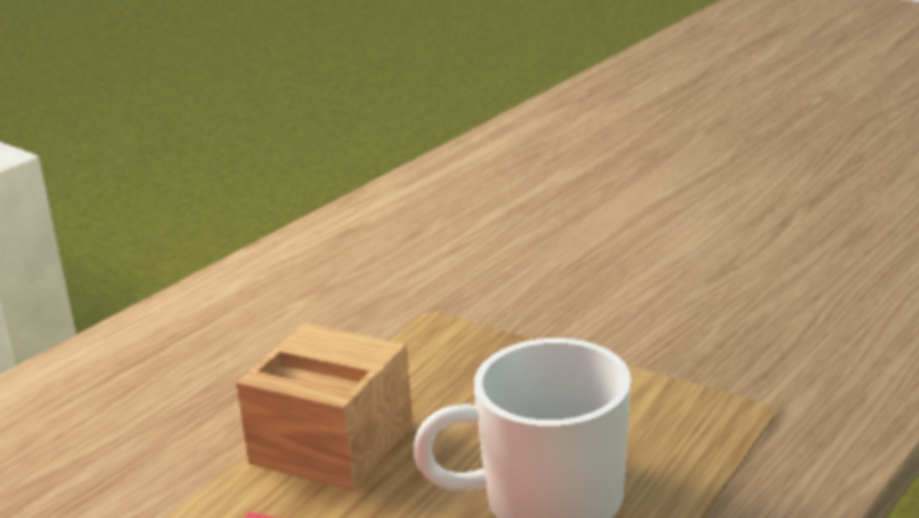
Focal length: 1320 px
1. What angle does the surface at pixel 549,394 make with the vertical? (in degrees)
3 deg
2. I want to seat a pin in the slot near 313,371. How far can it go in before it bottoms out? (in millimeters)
10 mm
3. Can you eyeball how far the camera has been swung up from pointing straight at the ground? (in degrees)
62 deg
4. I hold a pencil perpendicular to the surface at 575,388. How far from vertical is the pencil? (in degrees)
87 deg
